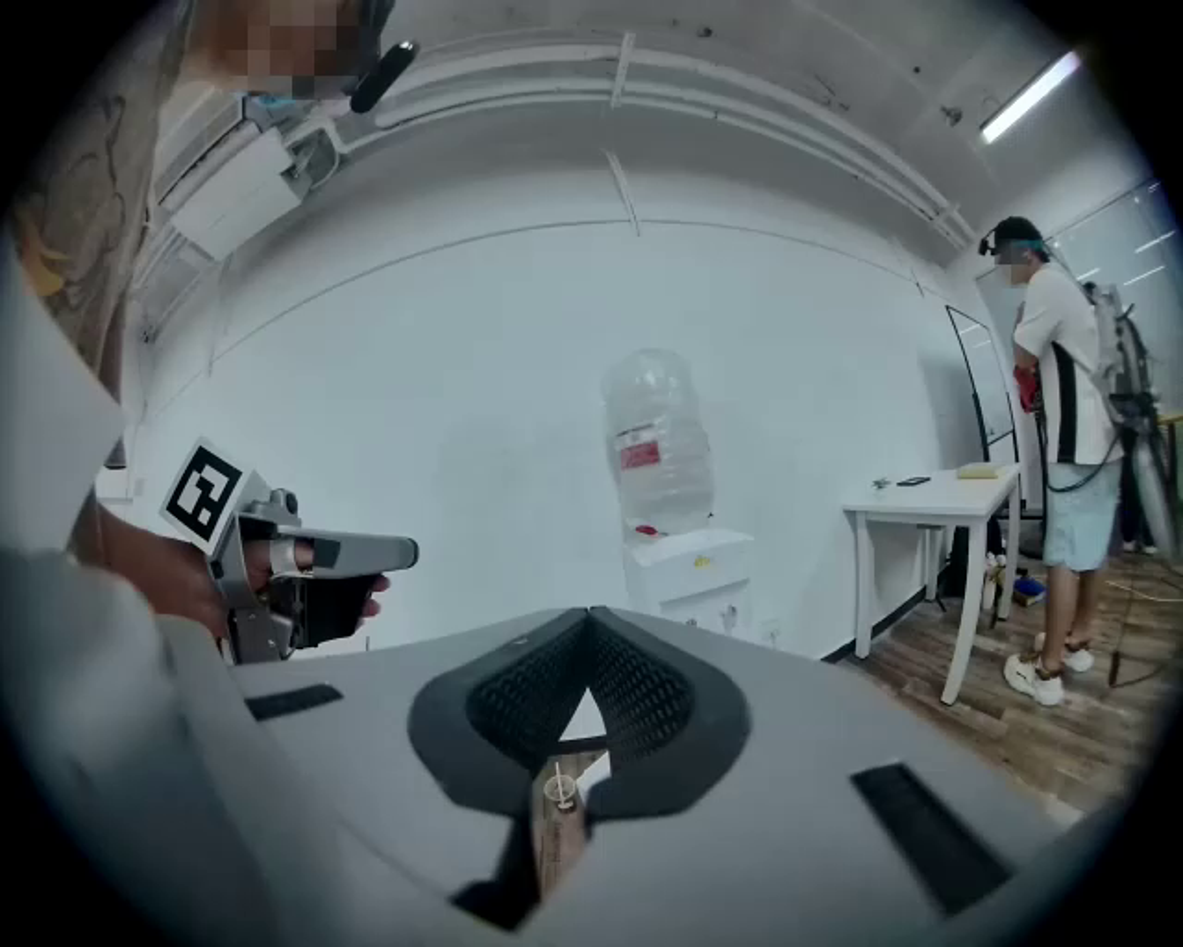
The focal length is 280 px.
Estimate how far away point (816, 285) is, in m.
1.087
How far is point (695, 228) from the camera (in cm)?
105.2
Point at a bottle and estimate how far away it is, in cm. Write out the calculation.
Location: (658, 452)
Edges: (639, 353), (675, 534)
Size in pixels = sqrt((675 - 639)^2 + (534 - 353)^2) = 185 px
Real size: about 46.7 cm
Distance from the camera = focal length * real size / size in pixels = 280 * 46.7 / 185 = 70.7 cm
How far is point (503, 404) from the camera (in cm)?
90.1
